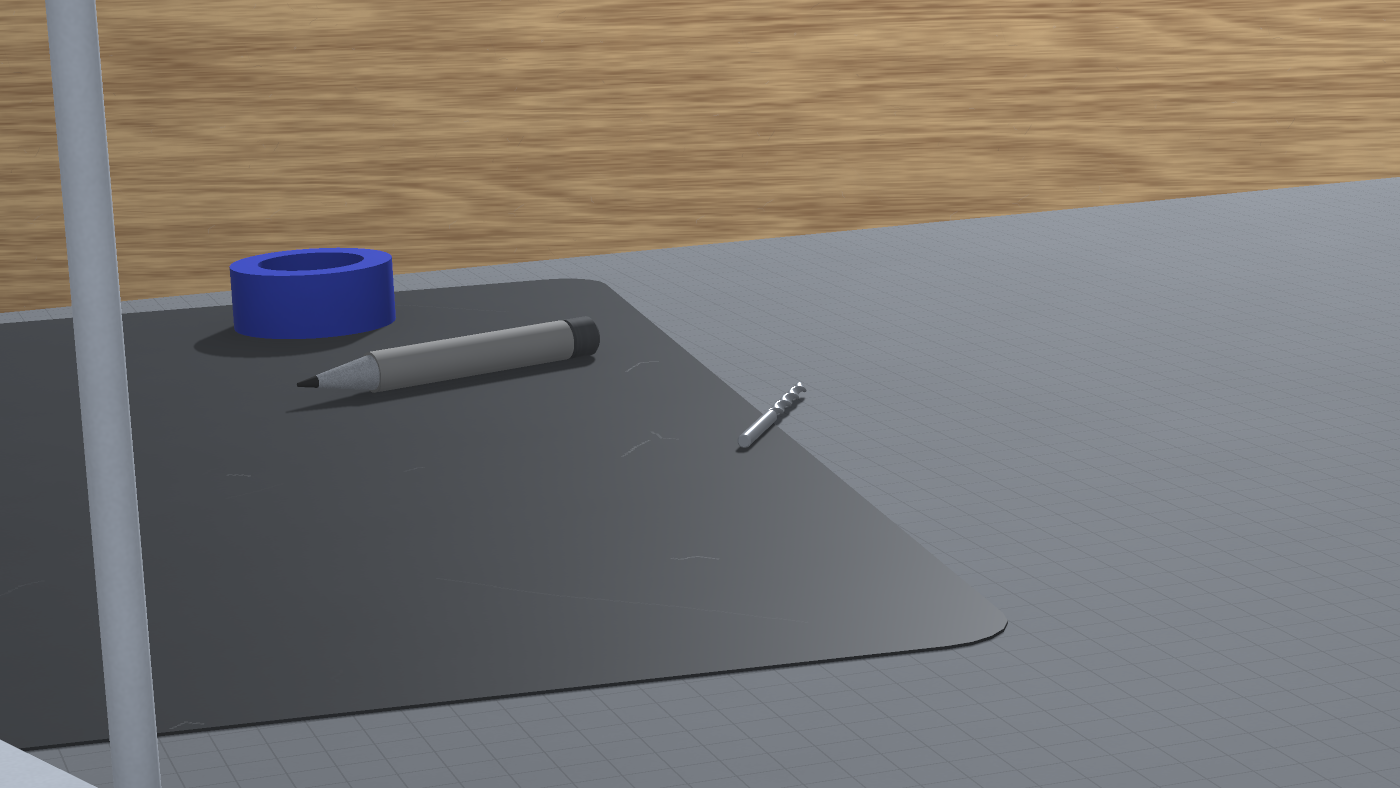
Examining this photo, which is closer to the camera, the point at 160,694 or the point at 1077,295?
the point at 160,694

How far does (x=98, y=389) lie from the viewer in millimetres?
417

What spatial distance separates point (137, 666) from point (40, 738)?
0.116 meters

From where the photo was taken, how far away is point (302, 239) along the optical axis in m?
4.135

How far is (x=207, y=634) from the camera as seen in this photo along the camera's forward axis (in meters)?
0.592

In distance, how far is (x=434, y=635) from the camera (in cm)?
58.5

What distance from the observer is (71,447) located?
76.0 centimetres

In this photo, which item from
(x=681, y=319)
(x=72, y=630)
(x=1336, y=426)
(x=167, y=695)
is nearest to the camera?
(x=167, y=695)

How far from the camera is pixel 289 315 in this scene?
0.888 meters

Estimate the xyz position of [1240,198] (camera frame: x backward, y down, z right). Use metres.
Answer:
(-1.079, -0.070, 0.194)

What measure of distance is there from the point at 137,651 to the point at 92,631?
0.583 feet

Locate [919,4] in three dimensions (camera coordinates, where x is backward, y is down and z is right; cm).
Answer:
(-394.9, -51.1, 28.8)

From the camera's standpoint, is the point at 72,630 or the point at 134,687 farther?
the point at 72,630

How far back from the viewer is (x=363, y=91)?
4078 millimetres

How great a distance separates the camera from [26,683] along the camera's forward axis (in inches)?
22.27

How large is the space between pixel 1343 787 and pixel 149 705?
0.626ft

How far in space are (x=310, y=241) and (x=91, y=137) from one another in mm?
3756
